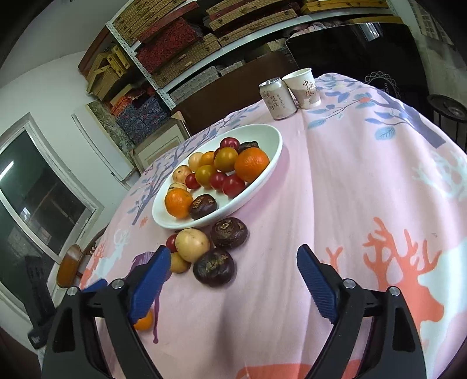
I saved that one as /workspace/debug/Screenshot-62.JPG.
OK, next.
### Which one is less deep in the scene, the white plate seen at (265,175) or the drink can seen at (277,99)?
The white plate.

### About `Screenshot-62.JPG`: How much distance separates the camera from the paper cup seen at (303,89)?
0.309 m.

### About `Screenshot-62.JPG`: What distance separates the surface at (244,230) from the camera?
0.193 m.

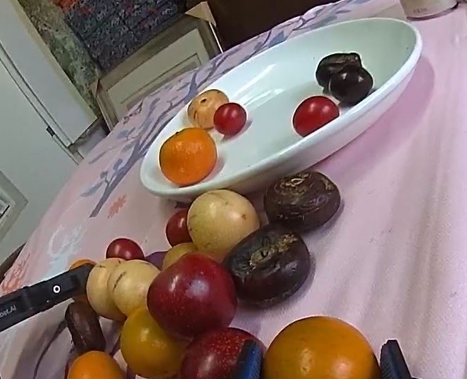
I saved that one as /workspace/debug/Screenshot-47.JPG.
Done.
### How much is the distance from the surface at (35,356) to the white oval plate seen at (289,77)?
0.372 m.

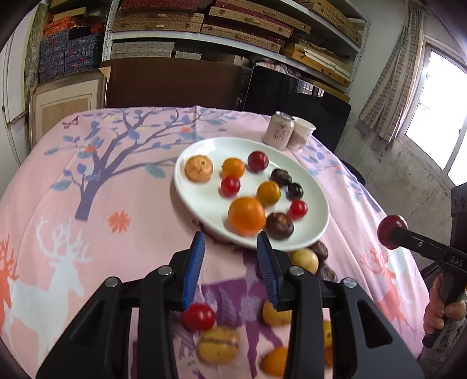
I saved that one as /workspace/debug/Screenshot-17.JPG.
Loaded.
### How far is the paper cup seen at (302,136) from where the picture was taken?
0.452 m.

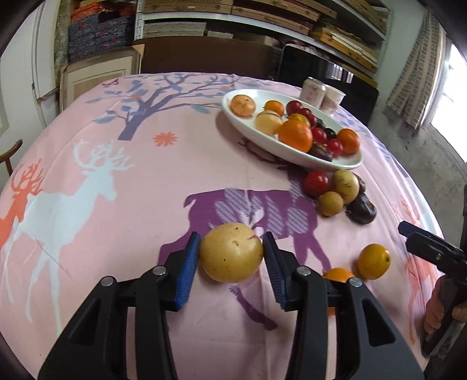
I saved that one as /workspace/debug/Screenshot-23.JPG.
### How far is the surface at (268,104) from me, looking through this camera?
0.280 m.

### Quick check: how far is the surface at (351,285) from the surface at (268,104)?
0.293 m.

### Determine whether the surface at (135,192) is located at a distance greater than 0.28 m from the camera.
No.

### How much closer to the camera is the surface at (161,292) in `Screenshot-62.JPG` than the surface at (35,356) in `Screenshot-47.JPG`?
0.104 m.

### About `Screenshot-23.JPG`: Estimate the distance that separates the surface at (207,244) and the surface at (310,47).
1.476 m.

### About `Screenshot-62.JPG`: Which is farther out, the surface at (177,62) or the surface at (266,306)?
The surface at (177,62).

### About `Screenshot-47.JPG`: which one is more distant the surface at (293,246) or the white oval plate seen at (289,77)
The white oval plate seen at (289,77).

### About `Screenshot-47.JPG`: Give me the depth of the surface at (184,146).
0.298 m.

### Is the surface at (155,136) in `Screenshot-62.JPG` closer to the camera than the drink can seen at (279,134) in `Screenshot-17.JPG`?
No.

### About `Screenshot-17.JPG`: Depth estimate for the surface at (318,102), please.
1.142 m.

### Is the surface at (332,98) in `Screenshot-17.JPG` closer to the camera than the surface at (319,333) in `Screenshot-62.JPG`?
No.

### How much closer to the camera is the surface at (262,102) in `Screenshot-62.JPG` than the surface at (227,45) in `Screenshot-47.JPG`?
0.776 m.

